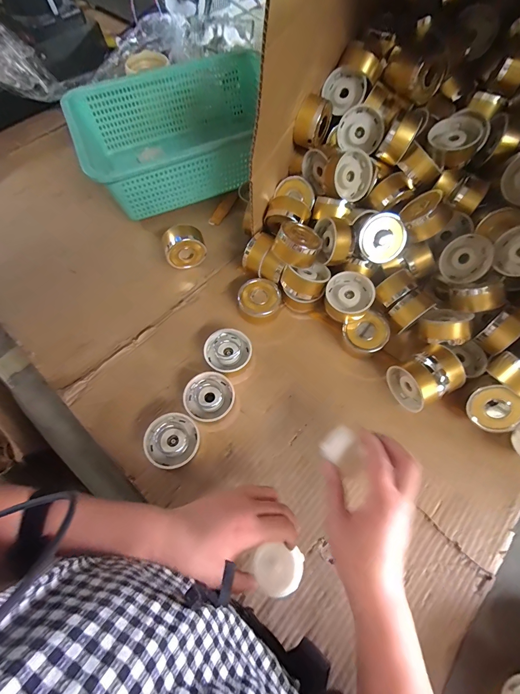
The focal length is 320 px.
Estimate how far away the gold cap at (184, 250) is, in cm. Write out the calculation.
Endpoints: (184, 224), (184, 269)
True size ≈ 7.4 cm
Size in the image = 269 − 224 = 45 px
Depth = focal length × true size ÷ size in the image = 320 × 7.4 ÷ 45 = 52.6 cm
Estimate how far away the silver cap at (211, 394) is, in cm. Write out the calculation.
Endpoints: (182, 397), (234, 397)
True size ≈ 7.1 cm
Size in the image = 234 − 182 = 52 px
Depth = focal length × true size ÷ size in the image = 320 × 7.1 ÷ 52 = 43.7 cm
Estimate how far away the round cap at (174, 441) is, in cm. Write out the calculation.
Endpoints: (171, 412), (171, 470)
True size ≈ 7.3 cm
Size in the image = 470 − 412 = 58 px
Depth = focal length × true size ÷ size in the image = 320 × 7.3 ÷ 58 = 40.3 cm
